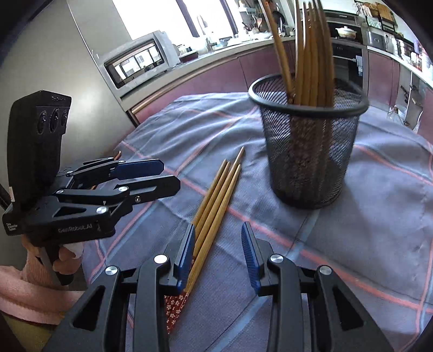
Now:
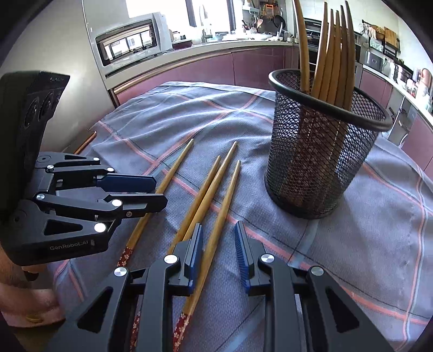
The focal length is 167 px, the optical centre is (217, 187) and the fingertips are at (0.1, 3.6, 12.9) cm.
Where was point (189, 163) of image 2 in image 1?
[203, 171]
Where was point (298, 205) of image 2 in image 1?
[296, 197]
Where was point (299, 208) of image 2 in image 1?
[299, 200]
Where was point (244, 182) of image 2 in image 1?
[251, 182]
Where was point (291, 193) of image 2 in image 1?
[289, 187]
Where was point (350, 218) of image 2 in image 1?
[353, 205]
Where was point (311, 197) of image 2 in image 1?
[307, 189]
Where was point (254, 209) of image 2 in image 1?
[259, 206]
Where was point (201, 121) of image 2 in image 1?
[212, 132]
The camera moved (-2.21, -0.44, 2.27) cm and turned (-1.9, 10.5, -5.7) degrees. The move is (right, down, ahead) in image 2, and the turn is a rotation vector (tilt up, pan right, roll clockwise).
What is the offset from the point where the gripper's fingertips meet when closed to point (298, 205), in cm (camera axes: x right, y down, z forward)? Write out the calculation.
Match in image 1: (296, 197)
Lens distortion: small
With the camera's turn undone = (296, 197) rotated by (1.9, -10.5, 5.7) degrees = (260, 197)
Parallax in x = 260 - 298 = -38 px
Pixels from centre = 260 - 217 = 43 px
Depth = (focal length × move right - pixels from centre × move ahead) / parallax = (167 × (-2.21) - 43 × 2.27) / (-38) = (-369.07 - 97.61) / (-38) = -466.68 / (-38) = 12.3 cm
Right of the camera ≈ 6.5 cm
Down from the camera ≈ 1.4 cm
Offset = (right, down, depth) - fingertips = (6.5, 1.4, 12.3) - (0.1, 3.6, 12.9) = (6.4, -2.2, -0.6) cm
Is that point where the fingertips would close? no
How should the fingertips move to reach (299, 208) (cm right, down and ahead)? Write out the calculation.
Match in image 1: (299, 200)
Lens distortion: small
With the camera's turn undone = (299, 200) rotated by (1.9, -10.5, 5.7) degrees = (262, 200)
Parallax in x = 262 - 299 = -37 px
Pixels from centre = 262 - 217 = 45 px
Depth = (focal length × move right - pixels from centre × move ahead) / parallax = (167 × (-2.21) - 45 × 2.27) / (-37) = (-369.07 - 102.15) / (-37) = -471.22 / (-37) = 12.7 cm
Right of the camera ≈ 6.9 cm
Down from the camera ≈ 1.8 cm
Offset = (right, down, depth) - fingertips = (6.9, 1.8, 12.7) - (0.1, 3.6, 12.9) = (6.8, -1.8, -0.2) cm
Is that point where the fingertips would close? no
